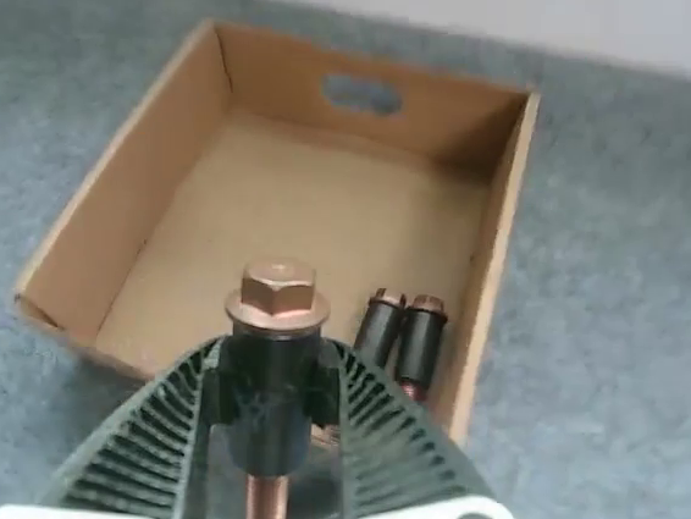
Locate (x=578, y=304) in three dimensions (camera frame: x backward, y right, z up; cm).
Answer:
(-29.3, 11.9, -2.3)

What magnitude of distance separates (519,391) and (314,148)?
18.2cm

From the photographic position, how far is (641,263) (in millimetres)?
304

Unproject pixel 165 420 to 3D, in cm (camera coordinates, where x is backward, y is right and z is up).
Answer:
(-9.5, -3.1, -2.7)

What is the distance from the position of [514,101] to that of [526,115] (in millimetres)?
21

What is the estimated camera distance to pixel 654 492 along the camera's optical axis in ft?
0.821

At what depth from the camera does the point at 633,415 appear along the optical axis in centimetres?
26.6

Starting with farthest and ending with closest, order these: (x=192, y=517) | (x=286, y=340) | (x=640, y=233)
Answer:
(x=640, y=233), (x=286, y=340), (x=192, y=517)

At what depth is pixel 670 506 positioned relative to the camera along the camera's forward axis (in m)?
0.247

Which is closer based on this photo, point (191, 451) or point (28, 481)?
point (191, 451)

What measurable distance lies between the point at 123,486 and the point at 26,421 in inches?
9.17

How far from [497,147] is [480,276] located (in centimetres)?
10.5

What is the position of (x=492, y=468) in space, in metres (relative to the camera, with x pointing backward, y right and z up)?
(-0.256, 0.066, -0.093)

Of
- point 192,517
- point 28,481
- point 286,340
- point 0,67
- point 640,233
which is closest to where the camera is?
point 192,517

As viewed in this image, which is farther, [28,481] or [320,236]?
[320,236]

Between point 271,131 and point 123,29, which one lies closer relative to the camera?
point 271,131

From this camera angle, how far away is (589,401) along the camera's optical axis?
27.0 cm

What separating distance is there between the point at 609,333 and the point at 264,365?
231 millimetres

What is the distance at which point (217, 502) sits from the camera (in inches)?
9.90

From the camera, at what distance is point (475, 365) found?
204 mm

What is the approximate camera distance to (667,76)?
1.217 feet

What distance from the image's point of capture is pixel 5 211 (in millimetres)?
335

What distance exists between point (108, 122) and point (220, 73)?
0.091 meters
